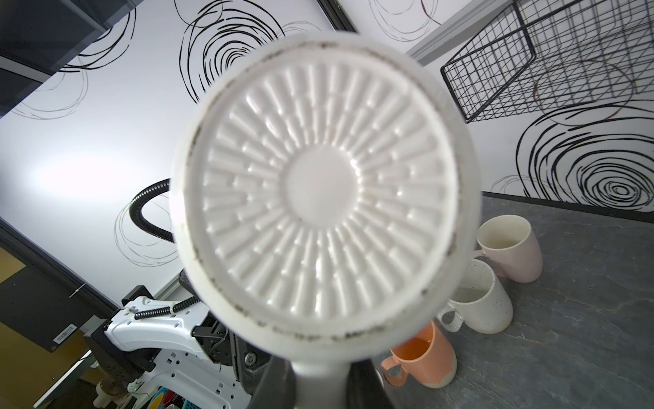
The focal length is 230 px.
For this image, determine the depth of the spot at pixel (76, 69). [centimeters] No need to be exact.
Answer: About 57 centimeters.
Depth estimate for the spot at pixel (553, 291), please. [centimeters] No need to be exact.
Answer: About 39 centimeters.
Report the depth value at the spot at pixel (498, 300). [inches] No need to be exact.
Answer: About 14 inches.
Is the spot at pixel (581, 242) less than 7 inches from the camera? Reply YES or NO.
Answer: NO.
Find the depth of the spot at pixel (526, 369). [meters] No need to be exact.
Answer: About 0.34 meters.
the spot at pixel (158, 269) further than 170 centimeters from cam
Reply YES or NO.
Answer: NO.
